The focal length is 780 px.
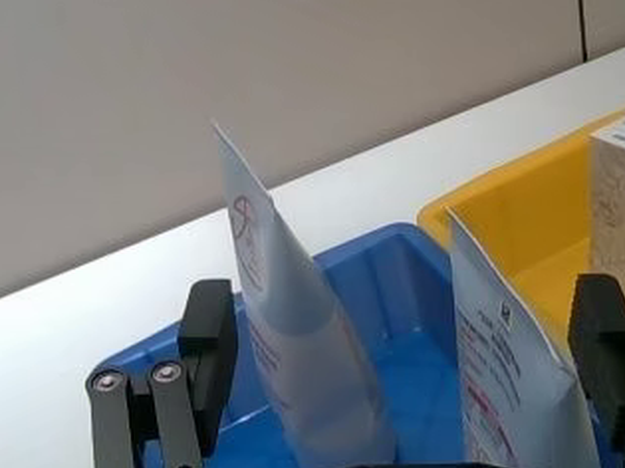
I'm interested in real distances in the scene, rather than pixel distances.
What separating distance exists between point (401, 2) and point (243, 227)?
1.315 feet

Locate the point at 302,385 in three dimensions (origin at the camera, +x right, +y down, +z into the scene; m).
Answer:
(-0.003, 0.051, 0.269)

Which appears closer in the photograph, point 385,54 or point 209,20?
point 209,20

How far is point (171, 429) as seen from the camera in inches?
5.90

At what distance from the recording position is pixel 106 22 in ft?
1.67

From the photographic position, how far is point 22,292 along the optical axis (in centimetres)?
56.3

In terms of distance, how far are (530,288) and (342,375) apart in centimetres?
21.5

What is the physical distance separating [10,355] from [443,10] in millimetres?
401

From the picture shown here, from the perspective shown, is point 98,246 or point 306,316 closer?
point 306,316

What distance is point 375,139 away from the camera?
64.6 cm

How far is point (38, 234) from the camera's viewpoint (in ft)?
1.85

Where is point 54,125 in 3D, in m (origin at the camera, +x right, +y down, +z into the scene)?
(-0.170, -0.072, 0.528)

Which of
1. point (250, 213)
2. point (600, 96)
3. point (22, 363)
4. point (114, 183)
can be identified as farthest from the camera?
point (600, 96)

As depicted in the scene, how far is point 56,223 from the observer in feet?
1.85

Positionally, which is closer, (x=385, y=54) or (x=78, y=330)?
(x=78, y=330)

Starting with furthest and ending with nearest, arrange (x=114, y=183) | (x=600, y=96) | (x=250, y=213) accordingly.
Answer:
(x=600, y=96)
(x=114, y=183)
(x=250, y=213)

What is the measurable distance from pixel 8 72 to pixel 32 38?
2.6 cm

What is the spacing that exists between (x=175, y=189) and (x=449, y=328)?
0.27m

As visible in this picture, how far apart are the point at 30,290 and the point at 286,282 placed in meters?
0.37

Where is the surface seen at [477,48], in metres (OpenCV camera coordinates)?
(0.139, -0.156, 0.645)

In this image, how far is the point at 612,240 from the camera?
0.38m

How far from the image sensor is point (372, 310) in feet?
1.36

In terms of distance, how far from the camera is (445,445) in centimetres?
37.0
